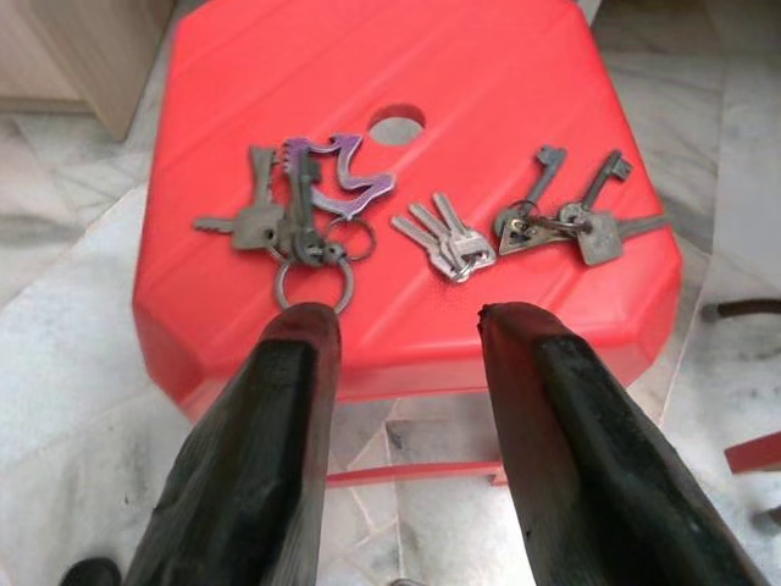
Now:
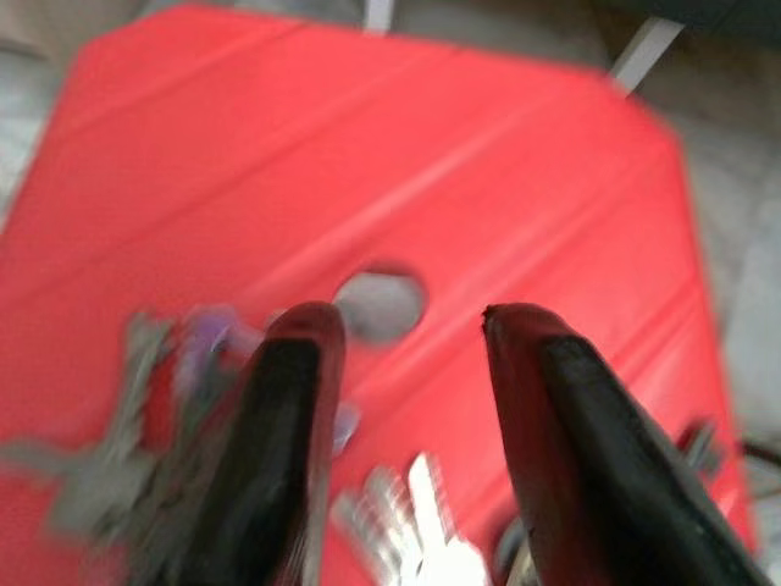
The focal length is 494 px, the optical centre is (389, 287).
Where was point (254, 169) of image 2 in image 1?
[301, 67]
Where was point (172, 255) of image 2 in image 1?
[264, 119]
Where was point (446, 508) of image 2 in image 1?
[458, 212]
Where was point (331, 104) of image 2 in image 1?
[341, 24]
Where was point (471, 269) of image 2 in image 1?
[450, 96]
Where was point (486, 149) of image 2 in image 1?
[446, 31]
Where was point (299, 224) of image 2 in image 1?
[337, 91]
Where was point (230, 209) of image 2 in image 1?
[292, 90]
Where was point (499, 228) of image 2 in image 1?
[464, 72]
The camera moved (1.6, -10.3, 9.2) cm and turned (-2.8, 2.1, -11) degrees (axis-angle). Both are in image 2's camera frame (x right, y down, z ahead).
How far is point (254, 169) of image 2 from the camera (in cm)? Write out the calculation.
Same point in image 1: (301, 67)
Lens distortion: small
With the camera's turn undone = (301, 67) rotated by (2.8, -2.1, 11) degrees = (327, 21)
Shift in y = 21 - 169 = -148 px
Pixels from centre = 21 - 287 = -266 px
Depth = (focal length · move down - pixels from centre · move ahead) / shift = (494 · (-10.3) - (-266) · 9.2) / (-148) = (-5088.2 - (-2447.2)) / (-148) = -2641 / (-148) = 17.8 cm
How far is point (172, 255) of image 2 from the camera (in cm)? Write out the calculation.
Same point in image 1: (264, 119)
Lens distortion: small
With the camera's turn undone = (264, 119) rotated by (2.8, -2.1, 11) degrees = (280, 67)
Shift in y = 67 - 255 = -188 px
Pixels from centre = 67 - 287 = -220 px
Depth = (focal length · move down - pixels from centre · move ahead) / shift = (494 · (-10.3) - (-220) · 9.2) / (-188) = (-5088.2 - (-2024)) / (-188) = -3064.2 / (-188) = 16.3 cm
